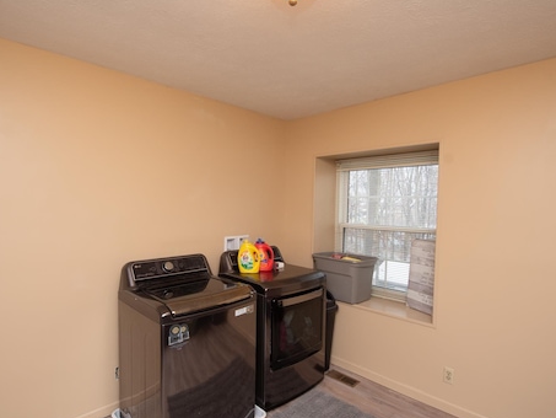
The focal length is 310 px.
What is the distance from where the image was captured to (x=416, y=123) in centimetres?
238

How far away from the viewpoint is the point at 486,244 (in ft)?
6.80

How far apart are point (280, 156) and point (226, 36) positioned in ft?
5.55

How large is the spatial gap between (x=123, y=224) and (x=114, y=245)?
0.15 m

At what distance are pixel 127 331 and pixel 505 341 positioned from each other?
237 cm

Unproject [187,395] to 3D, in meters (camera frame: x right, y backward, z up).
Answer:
(-0.49, -1.66, -1.00)

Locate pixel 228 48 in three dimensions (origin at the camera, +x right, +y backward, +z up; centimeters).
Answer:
(-28, -178, 90)

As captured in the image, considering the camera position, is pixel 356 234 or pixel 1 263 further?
pixel 356 234

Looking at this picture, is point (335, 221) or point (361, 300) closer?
point (361, 300)

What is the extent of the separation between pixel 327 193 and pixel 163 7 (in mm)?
2159

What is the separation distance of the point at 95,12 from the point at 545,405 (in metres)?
3.20

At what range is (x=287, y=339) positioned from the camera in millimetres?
2268

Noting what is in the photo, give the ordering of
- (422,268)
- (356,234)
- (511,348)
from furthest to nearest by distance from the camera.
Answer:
(356,234) > (422,268) > (511,348)

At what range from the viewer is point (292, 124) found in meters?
3.27

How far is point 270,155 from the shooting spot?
316 centimetres

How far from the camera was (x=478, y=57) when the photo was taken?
1858mm

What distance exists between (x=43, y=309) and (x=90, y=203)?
2.21 feet

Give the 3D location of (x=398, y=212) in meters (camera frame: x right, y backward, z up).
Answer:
(1.08, -2.84, -0.03)

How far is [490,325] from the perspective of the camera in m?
2.04

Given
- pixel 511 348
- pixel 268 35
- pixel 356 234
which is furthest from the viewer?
pixel 356 234

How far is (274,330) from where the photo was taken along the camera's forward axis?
7.09 ft

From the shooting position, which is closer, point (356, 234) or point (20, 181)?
point (20, 181)

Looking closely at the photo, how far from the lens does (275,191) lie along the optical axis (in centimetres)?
321
